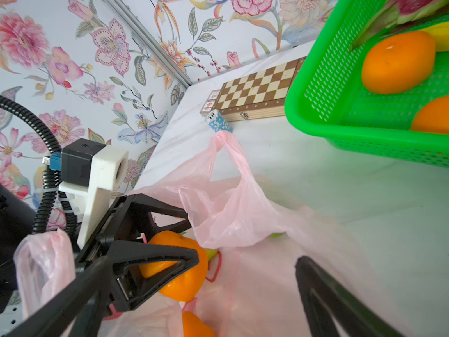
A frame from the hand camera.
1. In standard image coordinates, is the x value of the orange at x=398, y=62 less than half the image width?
no
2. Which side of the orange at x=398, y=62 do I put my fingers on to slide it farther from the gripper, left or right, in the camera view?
left
